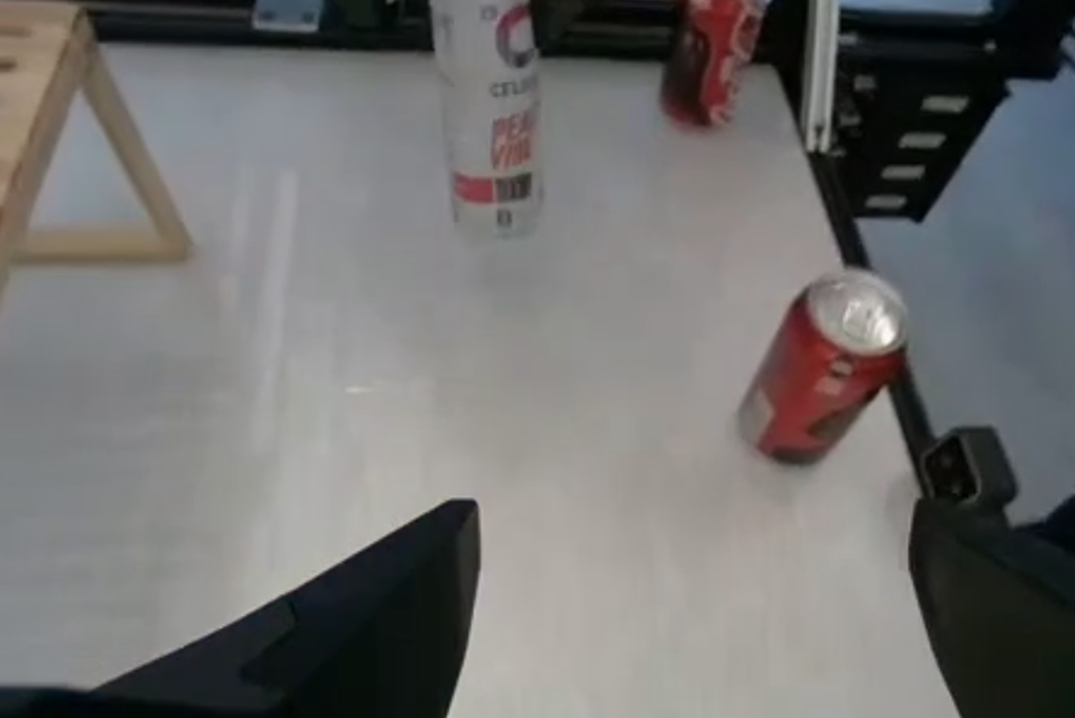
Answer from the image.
the red cola can at [837, 349] measured width: 2.4 in
